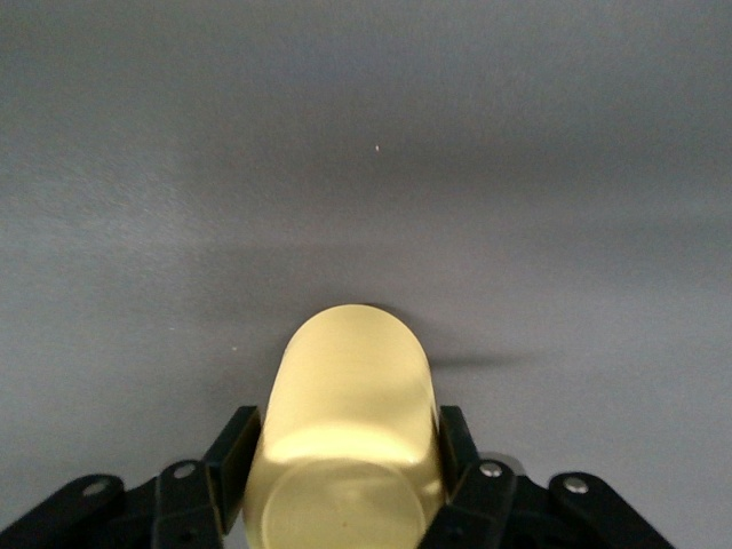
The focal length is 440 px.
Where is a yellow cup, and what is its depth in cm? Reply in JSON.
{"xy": [344, 477], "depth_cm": 12.3}
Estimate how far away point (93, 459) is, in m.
0.211
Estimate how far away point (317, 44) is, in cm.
18.3
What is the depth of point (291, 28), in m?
0.182
